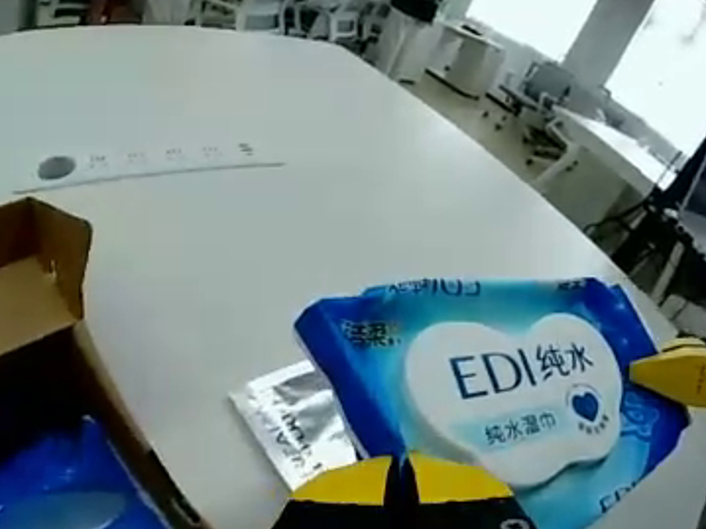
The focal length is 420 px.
<question>Which has the larger depth value, the surface at 529,209 or the surface at 467,433?</question>
<answer>surface at 529,209</answer>
<question>Which has the larger depth value, the surface at 240,467 or the surface at 470,89?</question>
<answer>surface at 470,89</answer>
<question>Which has the larger depth value, the surface at 140,349 or the surface at 675,203?</question>
<answer>surface at 675,203</answer>
<question>At what distance from the camera does the surface at 561,349 appear (inches)? Round it.</question>
<answer>6</answer>
<question>How far does the surface at 240,467 sit from the surface at 470,89 (inches)? Round it.</question>
<answer>185</answer>
